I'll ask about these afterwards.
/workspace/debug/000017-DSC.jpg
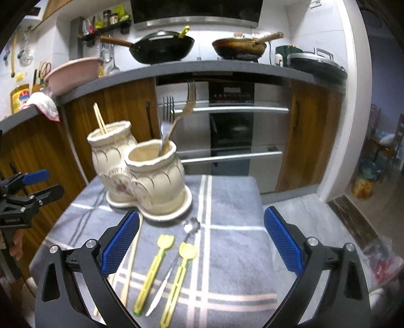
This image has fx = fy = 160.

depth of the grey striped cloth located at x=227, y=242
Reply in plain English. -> Measured from the camera, the grey striped cloth located at x=227, y=242 is 21.2 centimeters away.
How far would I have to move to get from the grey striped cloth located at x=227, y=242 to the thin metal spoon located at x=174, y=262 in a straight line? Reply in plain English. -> Straight-line distance, the grey striped cloth located at x=227, y=242 to the thin metal spoon located at x=174, y=262: 8.3 centimeters.
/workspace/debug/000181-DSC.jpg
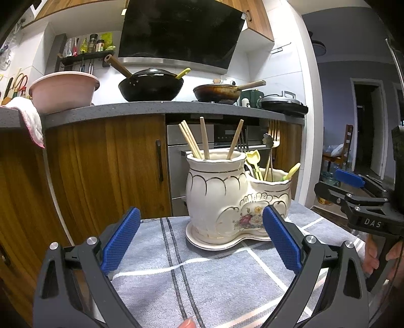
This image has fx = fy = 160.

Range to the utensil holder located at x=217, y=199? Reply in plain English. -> In camera coordinates, the utensil holder located at x=217, y=199 has a depth of 19.1 centimeters.
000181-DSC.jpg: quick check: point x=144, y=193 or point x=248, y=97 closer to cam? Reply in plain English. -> The nearer to the camera, of point x=144, y=193 and point x=248, y=97, is point x=144, y=193.
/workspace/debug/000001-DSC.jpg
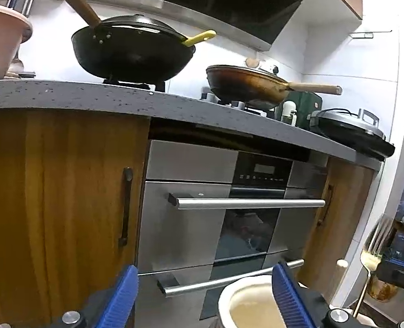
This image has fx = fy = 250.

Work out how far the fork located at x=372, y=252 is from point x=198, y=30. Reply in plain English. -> Point x=198, y=30 lies at a distance from the fork located at x=372, y=252 of about 108.3 centimeters.
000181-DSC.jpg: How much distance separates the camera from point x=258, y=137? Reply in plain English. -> Relative to the camera, point x=258, y=137 sits at a depth of 76.9 centimeters.
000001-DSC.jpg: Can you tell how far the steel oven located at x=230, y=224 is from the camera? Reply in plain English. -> From where the picture was taken, the steel oven located at x=230, y=224 is about 58.5 centimeters away.
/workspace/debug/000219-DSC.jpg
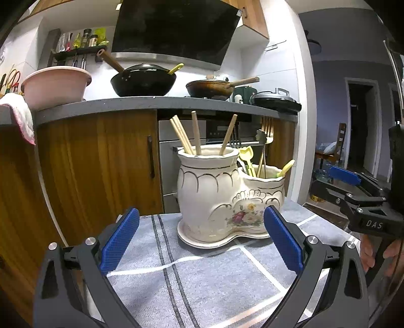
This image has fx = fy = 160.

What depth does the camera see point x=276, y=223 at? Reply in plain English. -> The camera is separated from point x=276, y=223 by 8.7 centimeters.
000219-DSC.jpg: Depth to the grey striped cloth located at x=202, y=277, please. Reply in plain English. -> The camera is separated from the grey striped cloth located at x=202, y=277 by 17.1 centimeters.
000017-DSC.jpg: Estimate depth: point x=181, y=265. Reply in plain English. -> Looking through the camera, point x=181, y=265 is about 18.2 centimeters away.
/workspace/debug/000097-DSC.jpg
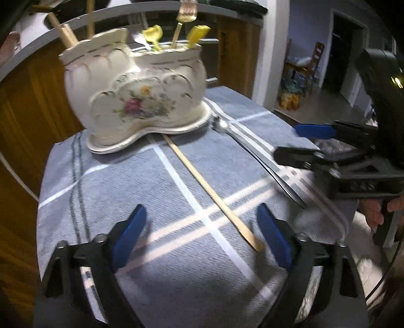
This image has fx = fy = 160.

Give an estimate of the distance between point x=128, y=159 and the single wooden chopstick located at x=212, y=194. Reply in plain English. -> The real-world distance between point x=128, y=159 and the single wooden chopstick located at x=212, y=194 is approximately 11.4 centimeters.
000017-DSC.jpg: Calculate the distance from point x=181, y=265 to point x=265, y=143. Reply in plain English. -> The actual distance between point x=181, y=265 and point x=265, y=143 is close to 65.4 centimeters.
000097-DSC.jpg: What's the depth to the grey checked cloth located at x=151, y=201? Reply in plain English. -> Measured from the camera, the grey checked cloth located at x=151, y=201 is 14.7 centimeters away.
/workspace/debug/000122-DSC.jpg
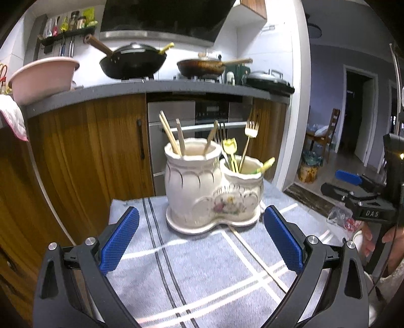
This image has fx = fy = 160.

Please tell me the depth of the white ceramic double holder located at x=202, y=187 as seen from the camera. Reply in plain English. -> The scene depth at the white ceramic double holder located at x=202, y=187 is 21.4 centimeters.
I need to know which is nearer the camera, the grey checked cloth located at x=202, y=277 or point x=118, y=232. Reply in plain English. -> Between the grey checked cloth located at x=202, y=277 and point x=118, y=232, the one that comes first in depth is point x=118, y=232.
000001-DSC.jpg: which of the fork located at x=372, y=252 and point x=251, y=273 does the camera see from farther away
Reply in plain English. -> Given the fork located at x=372, y=252 and point x=251, y=273, the farther one from the lens is point x=251, y=273.
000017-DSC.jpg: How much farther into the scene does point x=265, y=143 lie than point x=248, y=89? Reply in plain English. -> The depth of point x=265, y=143 minus the depth of point x=248, y=89 comes out to 13.5 centimeters.
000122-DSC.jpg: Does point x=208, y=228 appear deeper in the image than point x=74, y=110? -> no
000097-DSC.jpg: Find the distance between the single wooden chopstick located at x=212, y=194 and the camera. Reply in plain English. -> The single wooden chopstick located at x=212, y=194 appears at a camera distance of 15.2 centimeters.
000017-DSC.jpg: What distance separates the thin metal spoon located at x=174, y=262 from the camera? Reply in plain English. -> The thin metal spoon located at x=174, y=262 is at a depth of 18.6 centimeters.
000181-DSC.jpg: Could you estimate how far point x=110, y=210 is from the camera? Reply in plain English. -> Point x=110, y=210 lies at roughly 49.2 centimeters from the camera.
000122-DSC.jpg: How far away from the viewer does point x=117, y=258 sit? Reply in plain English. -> The range from the camera to point x=117, y=258 is 6.8 centimeters.
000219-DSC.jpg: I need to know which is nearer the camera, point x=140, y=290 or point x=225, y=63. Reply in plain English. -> Of point x=140, y=290 and point x=225, y=63, the one in front from the camera's view is point x=140, y=290.
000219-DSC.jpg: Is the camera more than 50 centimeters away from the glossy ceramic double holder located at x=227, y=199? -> no
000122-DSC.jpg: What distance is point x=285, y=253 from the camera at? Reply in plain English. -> Relative to the camera, point x=285, y=253 sits at a depth of 6.9 centimeters.
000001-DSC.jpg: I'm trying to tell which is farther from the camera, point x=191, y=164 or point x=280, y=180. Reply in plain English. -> From the camera's viewpoint, the farther of point x=191, y=164 and point x=280, y=180 is point x=280, y=180.
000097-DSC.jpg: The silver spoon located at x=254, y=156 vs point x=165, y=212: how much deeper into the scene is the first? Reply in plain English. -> Compared with point x=165, y=212, the silver spoon located at x=254, y=156 is farther from the lens by 4.6 centimeters.
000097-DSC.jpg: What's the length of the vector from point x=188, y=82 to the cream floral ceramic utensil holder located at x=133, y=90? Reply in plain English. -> The distance from point x=188, y=82 to the cream floral ceramic utensil holder located at x=133, y=90 is 5.8 centimeters.
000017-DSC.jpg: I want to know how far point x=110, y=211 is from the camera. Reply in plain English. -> Point x=110, y=211 sits 26.9 centimeters from the camera.
